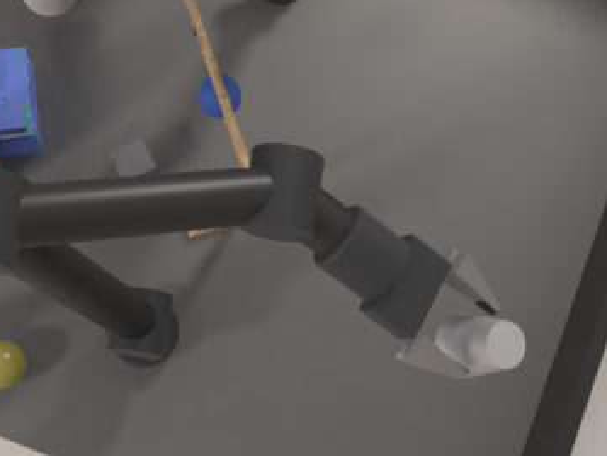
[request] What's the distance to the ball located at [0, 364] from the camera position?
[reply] Roughly 1.45 m.
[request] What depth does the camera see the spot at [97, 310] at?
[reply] Roughly 1.24 m.
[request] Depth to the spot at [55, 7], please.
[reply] Roughly 1.61 m.
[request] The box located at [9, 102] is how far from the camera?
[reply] Roughly 1.52 m.
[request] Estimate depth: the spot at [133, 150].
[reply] Roughly 1.55 m.
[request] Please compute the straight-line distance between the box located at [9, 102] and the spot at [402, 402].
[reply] Roughly 0.66 m.
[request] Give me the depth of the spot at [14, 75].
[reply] Roughly 1.53 m.
